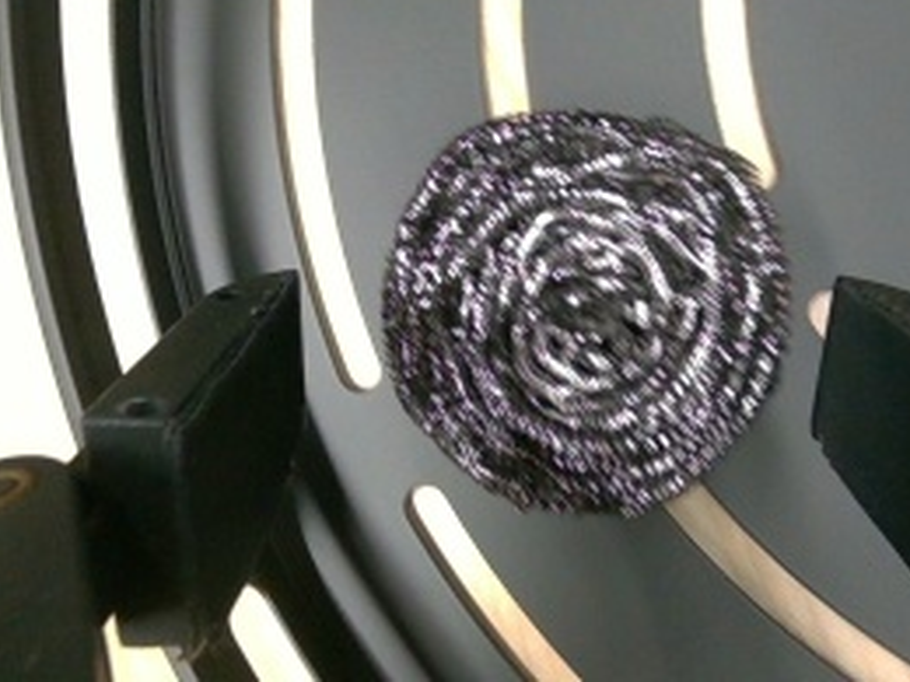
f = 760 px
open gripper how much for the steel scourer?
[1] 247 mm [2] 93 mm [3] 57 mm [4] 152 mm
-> 3
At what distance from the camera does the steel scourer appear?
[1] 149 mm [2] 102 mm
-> 2
